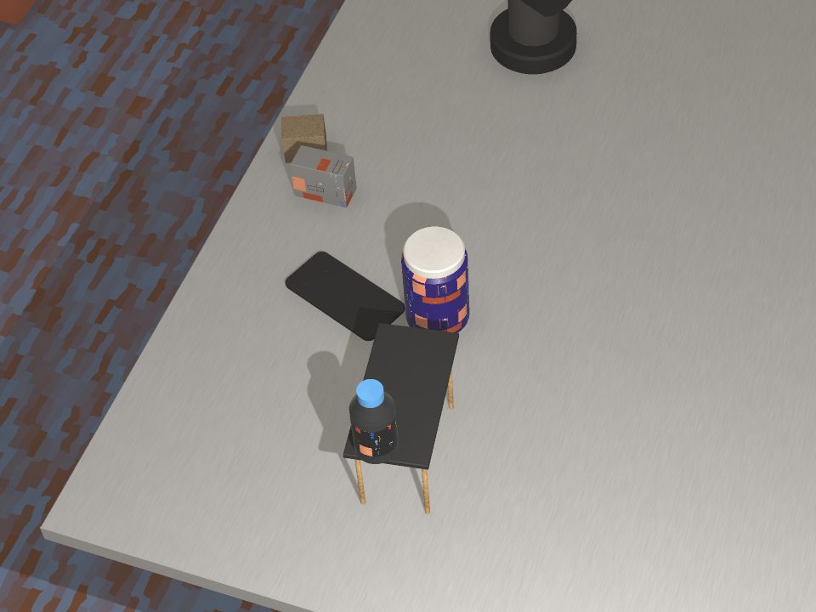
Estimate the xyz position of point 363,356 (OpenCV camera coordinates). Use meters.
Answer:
(-0.058, 0.066, 2.082)

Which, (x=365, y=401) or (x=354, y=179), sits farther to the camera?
(x=354, y=179)

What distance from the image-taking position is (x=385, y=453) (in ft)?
5.927

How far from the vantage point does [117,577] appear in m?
2.657

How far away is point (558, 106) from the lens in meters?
2.358

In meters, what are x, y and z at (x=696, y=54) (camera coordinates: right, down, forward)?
(0.436, -0.380, 2.413)

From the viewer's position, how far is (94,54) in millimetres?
3486

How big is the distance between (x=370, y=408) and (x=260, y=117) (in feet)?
5.518

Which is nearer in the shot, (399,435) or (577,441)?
(399,435)

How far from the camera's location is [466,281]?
2.038 m

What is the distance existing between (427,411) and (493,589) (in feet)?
0.723

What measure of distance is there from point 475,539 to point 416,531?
0.071 metres

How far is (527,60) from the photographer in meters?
2.379

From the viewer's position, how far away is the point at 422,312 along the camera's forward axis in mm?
2050

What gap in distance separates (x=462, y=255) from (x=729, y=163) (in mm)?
489

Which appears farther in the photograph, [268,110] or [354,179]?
[268,110]

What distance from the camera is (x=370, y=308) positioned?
6.964ft
